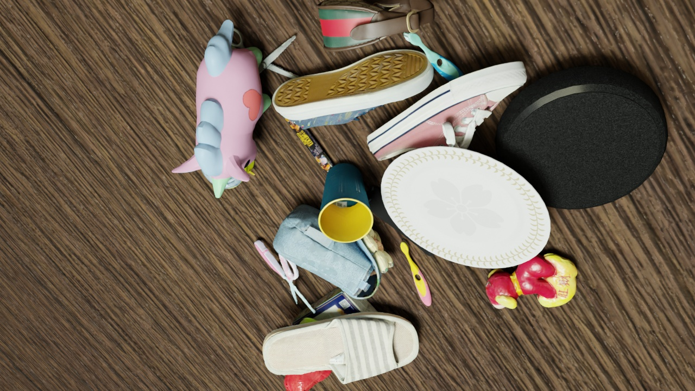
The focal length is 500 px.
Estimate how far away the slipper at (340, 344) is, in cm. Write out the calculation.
Opposite edges: (265, 364), (417, 333)
True size parallel to the image plane ~ 26.9 cm
Size in pixels = sqrt((417 - 265)**2 + (364 - 333)**2) = 155 px
Depth = focal length * true size / size in pixels = 500 * 26.9 / 155 = 86.8 cm
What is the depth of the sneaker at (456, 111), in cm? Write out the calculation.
Opposite edges: (378, 160), (523, 63)
True size parallel to the image plane ~ 23.7 cm
Size in pixels = sqrt((523 - 378)**2 + (160 - 63)**2) = 174 px
Depth = focal length * true size / size in pixels = 500 * 23.7 / 174 = 68.1 cm
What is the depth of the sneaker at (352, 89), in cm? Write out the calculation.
Opposite edges: (277, 112), (432, 65)
True size parallel to the image plane ~ 23.2 cm
Size in pixels = sqrt((432 - 277)**2 + (112 - 65)**2) = 162 px
Depth = focal length * true size / size in pixels = 500 * 23.2 / 162 = 71.6 cm
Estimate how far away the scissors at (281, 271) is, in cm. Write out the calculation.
Opposite edges: (259, 239), (313, 313)
True size parallel to the image plane ~ 16.3 cm
Size in pixels = sqrt((313 - 259)**2 + (313 - 239)**2) = 92 px
Depth = focal length * true size / size in pixels = 500 * 16.3 / 92 = 88.6 cm
